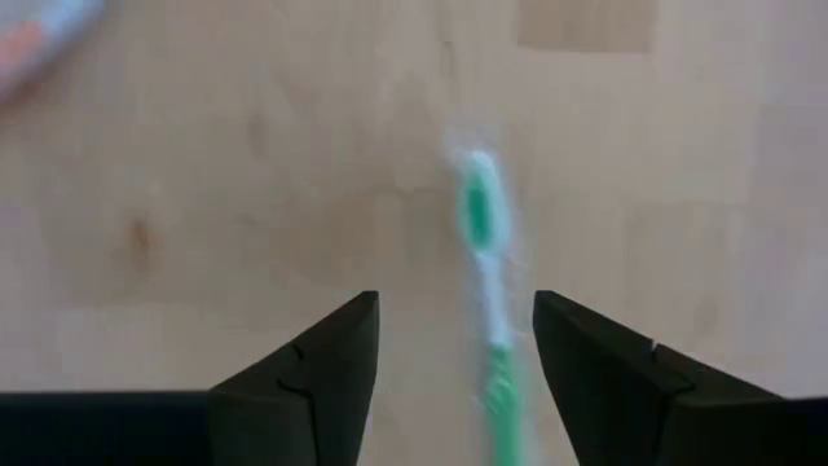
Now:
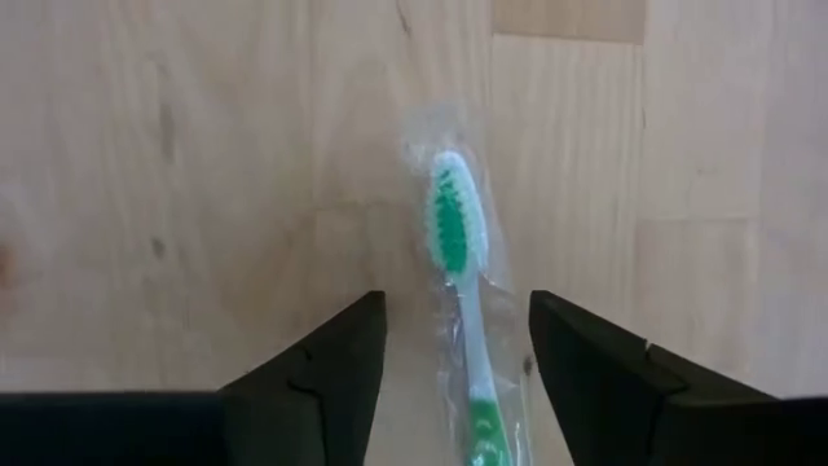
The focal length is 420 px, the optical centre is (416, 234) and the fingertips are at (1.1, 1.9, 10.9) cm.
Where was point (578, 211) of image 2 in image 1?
[581, 192]
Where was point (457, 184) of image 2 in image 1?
[485, 182]
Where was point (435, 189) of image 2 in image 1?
[467, 185]
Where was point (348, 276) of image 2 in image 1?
[399, 247]
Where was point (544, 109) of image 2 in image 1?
[557, 111]
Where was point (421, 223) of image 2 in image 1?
[456, 208]
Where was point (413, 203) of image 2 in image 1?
[450, 191]
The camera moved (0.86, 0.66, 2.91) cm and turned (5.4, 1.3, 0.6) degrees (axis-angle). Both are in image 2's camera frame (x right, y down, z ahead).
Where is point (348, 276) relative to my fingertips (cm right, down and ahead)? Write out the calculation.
In image 1: (399, 247)
Lens distortion: small
Corrected for the turn = (399, 247) rotated by (-5.4, -1.3, -0.6) degrees = (390, 287)
Shift in x = 390 - 348 = 42 px
Pixels from centre = 390 - 416 = -26 px
Depth = (focal length * move right - pixels from centre * move ahead) / shift = (420 * 0.86 - (-26) * 2.91) / 42 = (361.2 - (-75.66)) / 42 = 436.86 / 42 = 10.4 cm
Right of the camera = (x - centre x) * depth / focal length = (348 - 416) * 10.4 / 420 = -1.7 cm
Down from the camera = (y - centre y) * depth / focal length = (276 - 234) * 10.4 / 420 = 1.0 cm
Offset = (right, down, depth) - fingertips = (-1.7, 1.0, 10.4) - (1.1, 1.9, 10.9) = (-2.8, -0.9, -0.5) cm
Between the fingers? maybe
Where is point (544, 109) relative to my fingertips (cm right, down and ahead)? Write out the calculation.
In image 1: (557, 111)
Lens distortion: small
Corrected for the turn = (557, 111) rotated by (-5.4, -1.3, -0.6) degrees = (542, 152)
Shift in y = 152 - 109 = 43 px
Pixels from centre = 152 - 234 = -82 px
Depth = (focal length * move down - pixels from centre * move ahead) / shift = (420 * 0.66 - (-82) * 2.91) / 43 = (277.2 - (-238.62)) / 43 = 515.82 / 43 = 12.0 cm
Right of the camera = (x - centre x) * depth / focal length = (544 - 416) * 12.0 / 420 = 3.7 cm
Down from the camera = (y - centre y) * depth / focal length = (109 - 234) * 12.0 / 420 = -3.6 cm
Offset = (right, down, depth) - fingertips = (3.7, -3.6, 12.0) - (1.1, 1.9, 10.9) = (2.6, -5.5, 1.1) cm
Between the fingers? no
